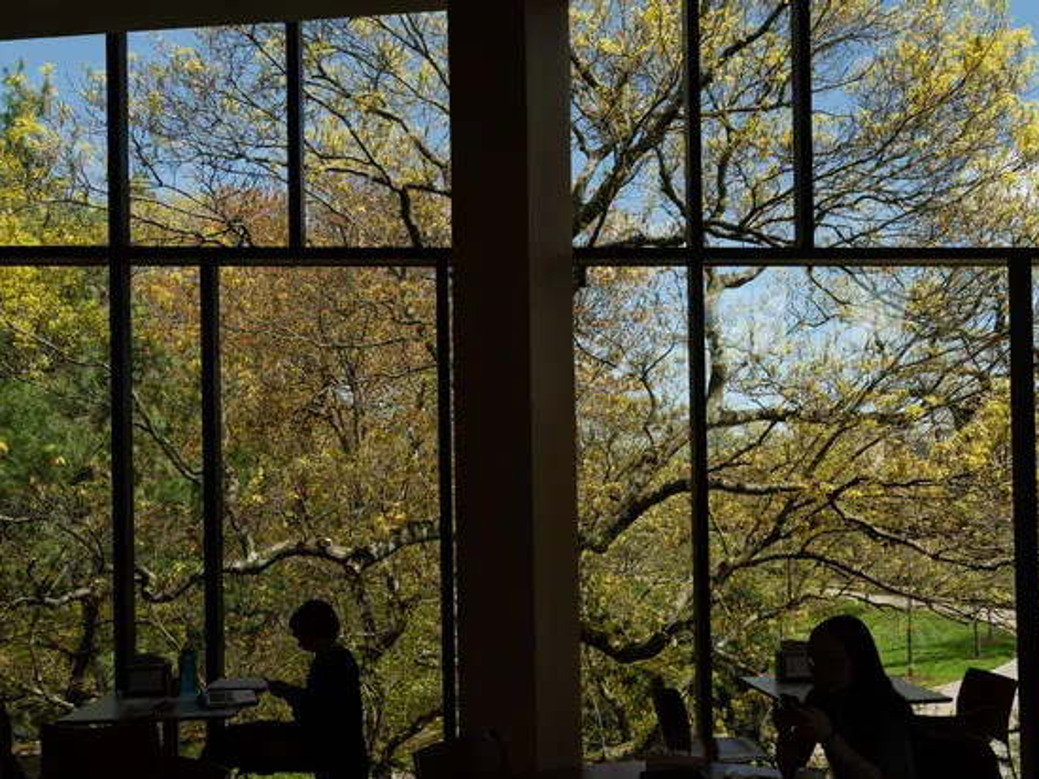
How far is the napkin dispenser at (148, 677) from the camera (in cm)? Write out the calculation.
Opposite edges: (126, 675), (172, 675)
Real span ~ 23.4 cm
Span in pixels = 172 - 126 = 46 px
Focal length ~ 1060 px
Distance from the camera = focal length * real span / span in pixels = 1060 * 23.4 / 46 = 539.2 cm
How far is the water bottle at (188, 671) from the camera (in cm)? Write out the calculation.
Opposite edges: (186, 647), (189, 694)
Real span ~ 23.9 cm
Span in pixels = sqrt((189 - 186)**2 + (694 - 647)**2) = 47 px
Distance from the camera = focal length * real span / span in pixels = 1060 * 23.9 / 47 = 539.0 cm
